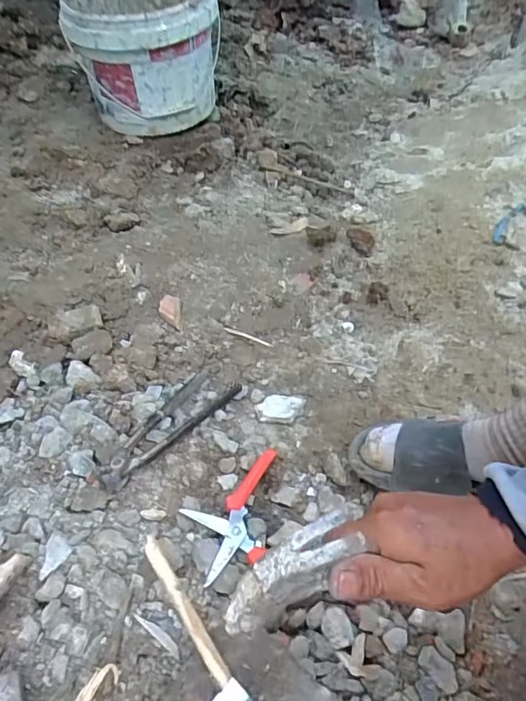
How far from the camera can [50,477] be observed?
22.97 inches

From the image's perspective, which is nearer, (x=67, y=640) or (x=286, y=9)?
(x=67, y=640)

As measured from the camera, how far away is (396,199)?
1001mm

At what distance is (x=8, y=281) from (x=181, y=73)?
1.797ft

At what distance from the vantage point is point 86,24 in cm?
95.3

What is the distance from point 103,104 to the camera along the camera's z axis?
3.573 ft

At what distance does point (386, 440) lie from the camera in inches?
24.49

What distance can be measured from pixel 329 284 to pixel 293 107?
0.637 meters

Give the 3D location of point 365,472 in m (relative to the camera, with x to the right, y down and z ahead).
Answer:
(0.120, 0.144, 0.611)

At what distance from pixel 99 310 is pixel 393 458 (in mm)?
485

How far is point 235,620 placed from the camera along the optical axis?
32.9 cm

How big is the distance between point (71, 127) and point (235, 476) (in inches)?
36.16

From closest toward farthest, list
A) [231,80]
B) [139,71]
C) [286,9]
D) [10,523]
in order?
[10,523] → [139,71] → [231,80] → [286,9]

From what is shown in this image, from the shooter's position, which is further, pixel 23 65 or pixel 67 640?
pixel 23 65

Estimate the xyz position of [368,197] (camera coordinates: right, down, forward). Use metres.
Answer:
(0.209, -0.304, 1.031)

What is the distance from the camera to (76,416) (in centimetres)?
65.4

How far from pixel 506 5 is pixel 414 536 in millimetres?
1770

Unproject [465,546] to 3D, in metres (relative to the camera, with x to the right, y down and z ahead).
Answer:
(0.125, 0.121, 0.323)

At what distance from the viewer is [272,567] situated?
0.297 m

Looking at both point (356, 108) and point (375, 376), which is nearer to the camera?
point (375, 376)

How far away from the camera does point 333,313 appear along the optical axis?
85.4 centimetres

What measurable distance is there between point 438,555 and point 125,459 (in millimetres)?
375

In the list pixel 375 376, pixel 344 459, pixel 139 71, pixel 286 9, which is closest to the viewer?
pixel 344 459
